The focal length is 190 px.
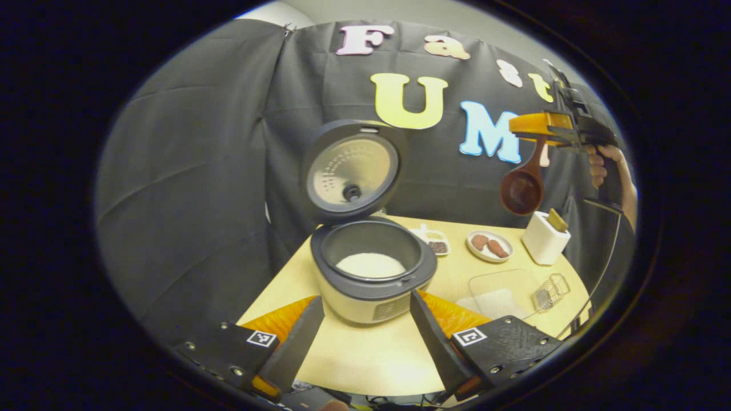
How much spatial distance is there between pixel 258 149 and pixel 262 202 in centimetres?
30.1

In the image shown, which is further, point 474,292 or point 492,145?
point 492,145

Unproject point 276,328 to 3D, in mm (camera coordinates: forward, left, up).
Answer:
(78, 54, -80)

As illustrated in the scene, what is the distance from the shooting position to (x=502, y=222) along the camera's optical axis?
2.790 feet

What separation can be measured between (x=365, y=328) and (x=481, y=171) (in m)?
0.88

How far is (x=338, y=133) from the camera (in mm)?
283

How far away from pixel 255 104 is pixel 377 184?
31.02 inches

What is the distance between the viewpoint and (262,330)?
0.238 feet

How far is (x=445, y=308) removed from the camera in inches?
4.03

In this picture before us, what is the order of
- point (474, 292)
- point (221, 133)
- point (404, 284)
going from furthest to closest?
1. point (221, 133)
2. point (474, 292)
3. point (404, 284)

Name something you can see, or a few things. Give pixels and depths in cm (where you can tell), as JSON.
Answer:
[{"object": "wooden spoon", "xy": [522, 185]}, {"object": "white square chopstick holder", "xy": [543, 238]}, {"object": "rice cooker", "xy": [371, 268], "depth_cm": 44.1}, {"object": "pale table", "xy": [371, 354]}]

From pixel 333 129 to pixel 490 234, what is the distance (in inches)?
31.40

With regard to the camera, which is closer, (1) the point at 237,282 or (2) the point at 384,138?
(2) the point at 384,138

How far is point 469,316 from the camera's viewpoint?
0.09 m

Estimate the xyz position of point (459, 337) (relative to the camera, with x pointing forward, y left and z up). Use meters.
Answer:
(0.061, -0.046, -0.071)

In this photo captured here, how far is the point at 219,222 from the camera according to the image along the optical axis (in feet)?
1.91

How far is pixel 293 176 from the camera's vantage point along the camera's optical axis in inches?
34.05

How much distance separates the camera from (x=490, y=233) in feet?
2.28
